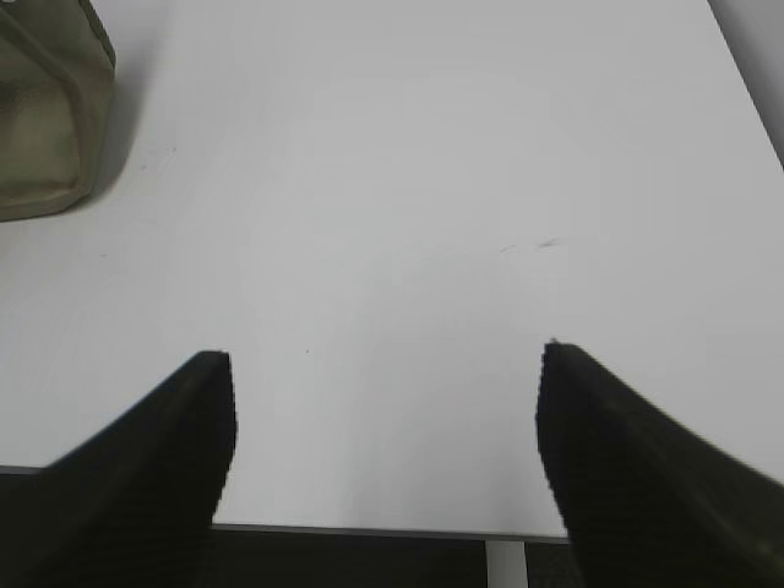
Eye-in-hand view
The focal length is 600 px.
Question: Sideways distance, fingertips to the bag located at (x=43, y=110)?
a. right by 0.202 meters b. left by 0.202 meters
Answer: b.

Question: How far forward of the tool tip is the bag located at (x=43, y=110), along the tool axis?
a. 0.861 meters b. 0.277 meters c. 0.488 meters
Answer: b.

